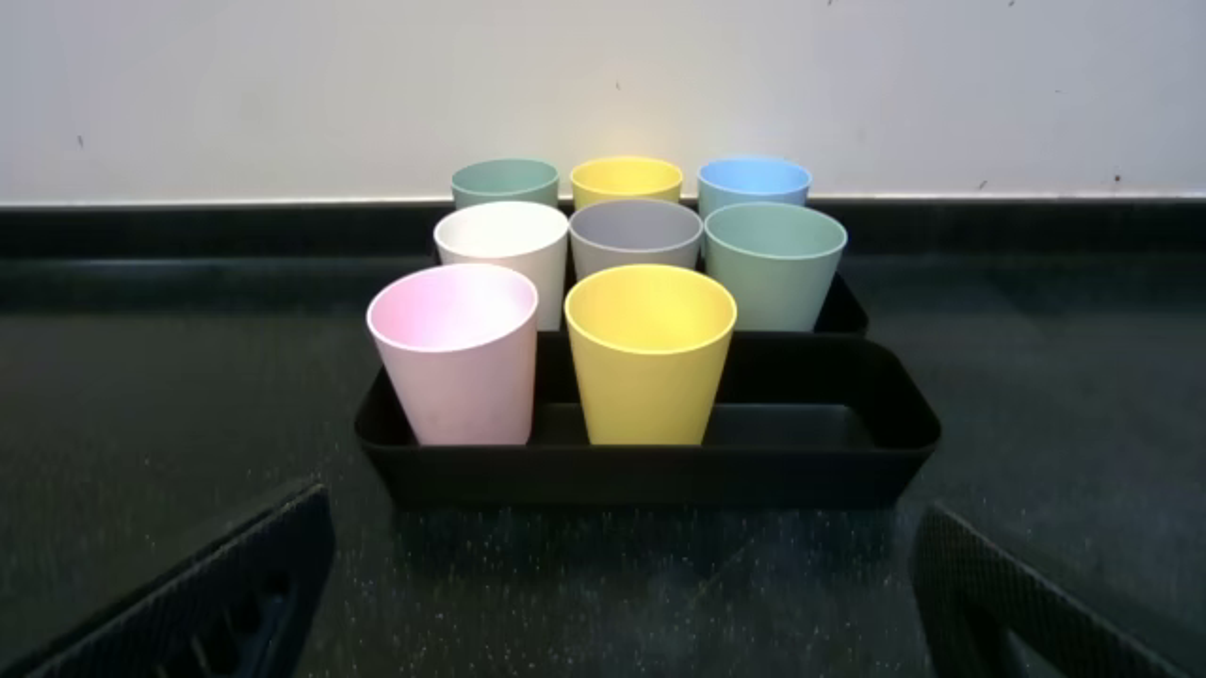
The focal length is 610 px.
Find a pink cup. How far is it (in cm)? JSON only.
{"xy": [456, 353], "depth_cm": 23.7}
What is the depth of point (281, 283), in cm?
47.6
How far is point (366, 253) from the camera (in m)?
0.508
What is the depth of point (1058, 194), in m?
0.466
